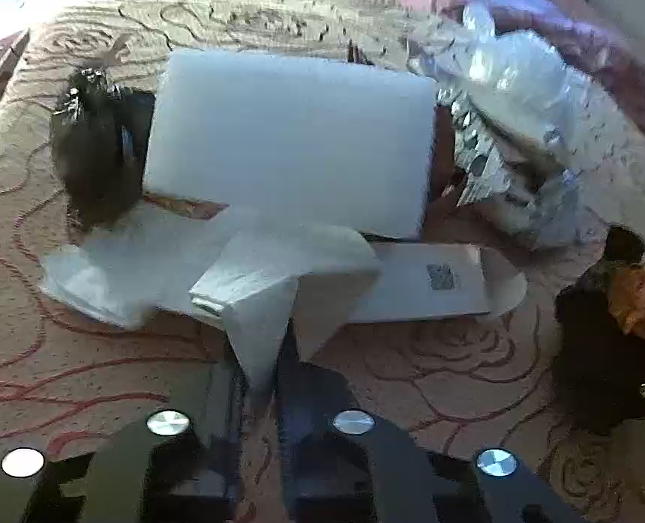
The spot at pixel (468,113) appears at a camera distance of 23.8 cm.
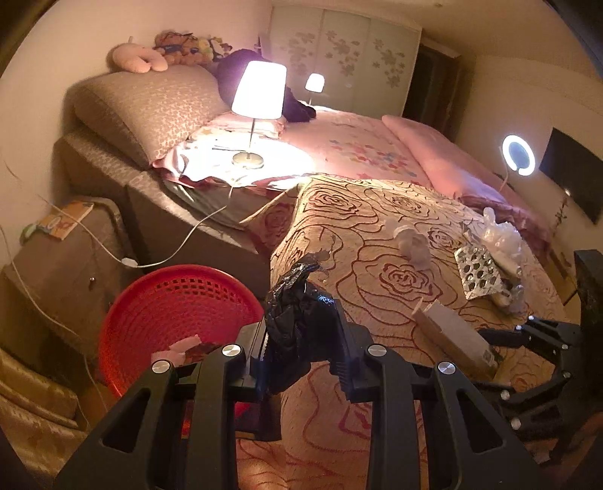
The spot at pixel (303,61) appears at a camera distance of 257.2 cm.
